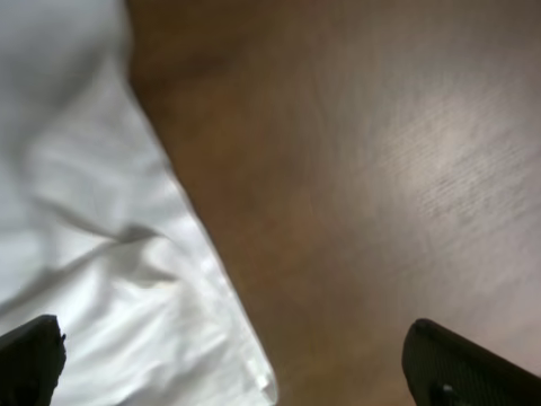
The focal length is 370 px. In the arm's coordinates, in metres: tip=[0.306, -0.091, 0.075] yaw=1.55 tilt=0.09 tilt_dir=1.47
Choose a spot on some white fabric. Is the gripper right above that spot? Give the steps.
White fabric: pixel (37, 223)
Spot straight below the gripper: (217, 198)
Offset right in the image ≈ -0.085 m
Offset up in the image ≈ -0.010 m
Image right, in the arm's axes = (cos(yaw), sin(yaw)) = (cos(1.55), sin(1.55)) = (0.021, 1.000)
Image up, in the arm's axes = (-sin(yaw), cos(yaw)) = (-1.000, 0.021)
Move = offset right × image right + offset up × image up = -0.085 × (0.021, 1.000) + (-0.010) × (-1.000, 0.021) = (0.008, -0.085) m
Goal = tip + move = (0.306, -0.091) + (0.008, -0.085) = (0.314, -0.176) m
Length of the move = √(0.008² + (-0.085)²) = 0.085 m
Lined up (within 0.02 m)? 0.085 ≥ 0.02, so no
